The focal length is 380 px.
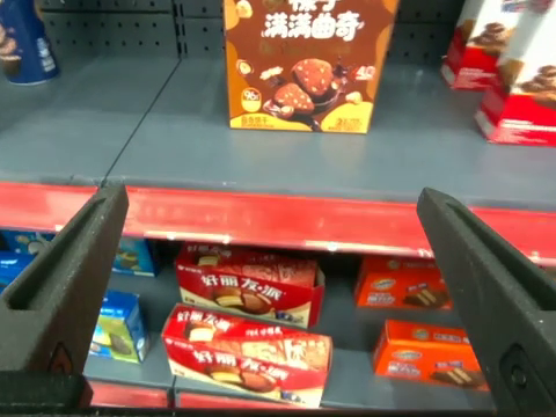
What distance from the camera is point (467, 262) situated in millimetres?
100

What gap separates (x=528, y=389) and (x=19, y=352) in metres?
0.096

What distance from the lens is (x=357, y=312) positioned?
0.694 meters

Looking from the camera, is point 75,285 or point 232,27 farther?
point 232,27

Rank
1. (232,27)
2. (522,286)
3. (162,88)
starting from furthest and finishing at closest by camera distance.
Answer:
(162,88) → (232,27) → (522,286)

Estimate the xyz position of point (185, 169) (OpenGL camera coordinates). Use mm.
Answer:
(-79, 33, -321)

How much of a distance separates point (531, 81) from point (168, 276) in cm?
61.7

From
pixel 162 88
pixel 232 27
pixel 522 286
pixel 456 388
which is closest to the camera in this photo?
pixel 522 286

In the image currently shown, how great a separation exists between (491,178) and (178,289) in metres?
0.546

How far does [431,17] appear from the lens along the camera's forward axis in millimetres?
494

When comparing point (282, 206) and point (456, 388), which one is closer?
point (282, 206)

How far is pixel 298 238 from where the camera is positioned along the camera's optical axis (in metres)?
0.317

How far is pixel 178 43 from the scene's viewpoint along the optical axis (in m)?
0.510

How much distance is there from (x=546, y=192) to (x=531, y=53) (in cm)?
11.3

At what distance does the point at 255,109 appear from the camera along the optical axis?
1.177 ft

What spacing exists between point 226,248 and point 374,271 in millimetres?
253

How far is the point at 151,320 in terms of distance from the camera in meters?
0.654

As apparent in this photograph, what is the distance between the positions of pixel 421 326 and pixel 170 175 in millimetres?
454

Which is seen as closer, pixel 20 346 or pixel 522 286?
pixel 20 346

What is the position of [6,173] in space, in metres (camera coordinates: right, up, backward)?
(-0.234, 0.030, -0.310)

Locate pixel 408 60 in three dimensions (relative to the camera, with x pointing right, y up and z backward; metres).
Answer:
(0.175, 0.199, -0.525)

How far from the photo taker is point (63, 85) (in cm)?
44.0

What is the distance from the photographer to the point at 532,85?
338mm
